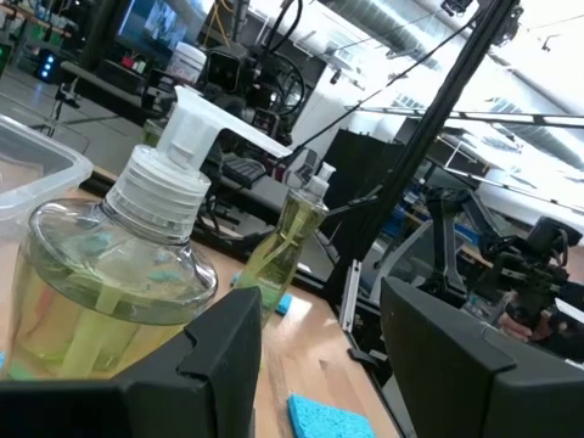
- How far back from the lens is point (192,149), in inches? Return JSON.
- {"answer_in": 4.8}
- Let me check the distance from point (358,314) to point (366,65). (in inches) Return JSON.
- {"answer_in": 202.8}
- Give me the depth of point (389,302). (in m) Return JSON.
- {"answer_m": 0.096}
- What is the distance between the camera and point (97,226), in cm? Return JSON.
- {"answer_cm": 11.4}
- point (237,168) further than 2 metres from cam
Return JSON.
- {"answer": false}
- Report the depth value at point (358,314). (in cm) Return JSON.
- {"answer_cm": 86.7}
